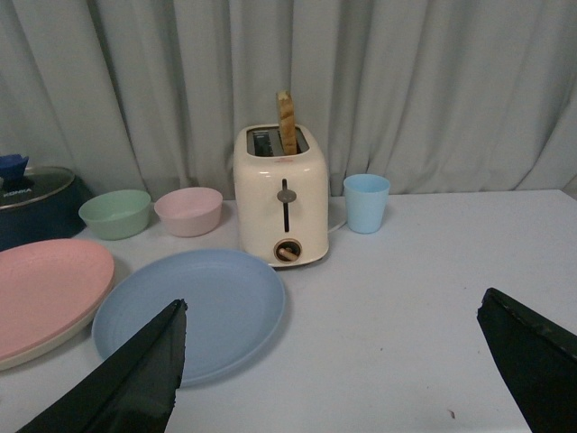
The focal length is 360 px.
Could you work out the distance between the blue cup near <366, 203> and the pink plate near <44, 289>?
49 cm.
what is distance between the cream plate near <25, 356> and the white table near <406, 298>
46 cm.
Tell me the distance from the viewpoint to the pink plate near <44, 289>.
50 cm.
For this image, determine the depth of the cream toaster near <280, 208>.
48 cm.
